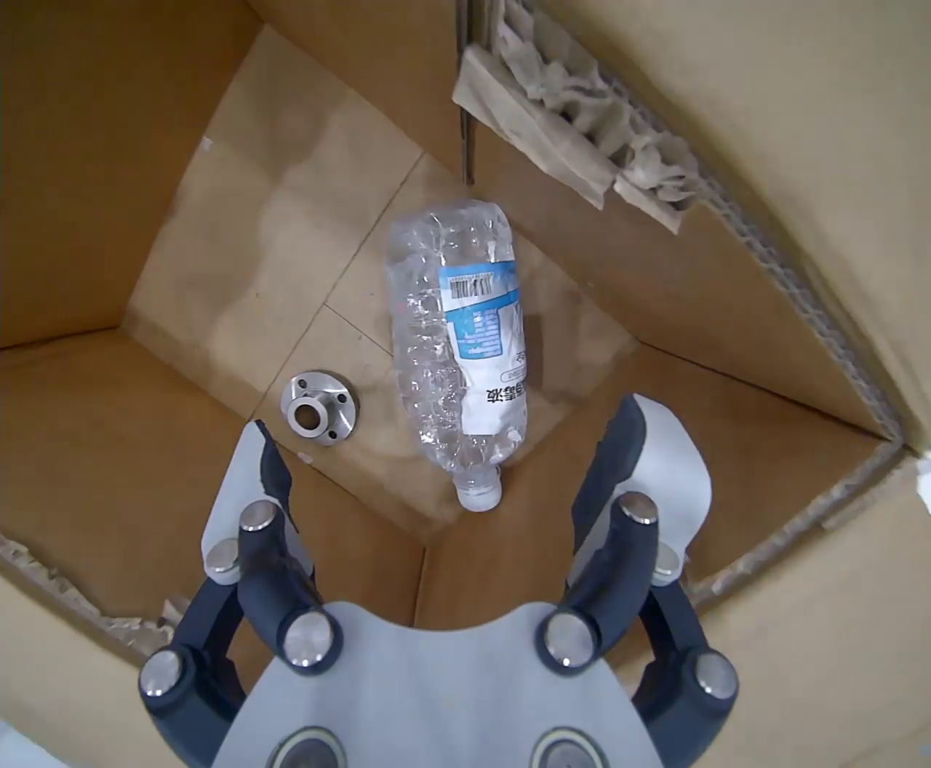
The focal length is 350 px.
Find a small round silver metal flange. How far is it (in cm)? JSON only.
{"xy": [320, 410], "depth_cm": 24.4}
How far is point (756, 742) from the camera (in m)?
0.100
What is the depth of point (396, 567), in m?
0.254
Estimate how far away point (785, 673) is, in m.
0.090
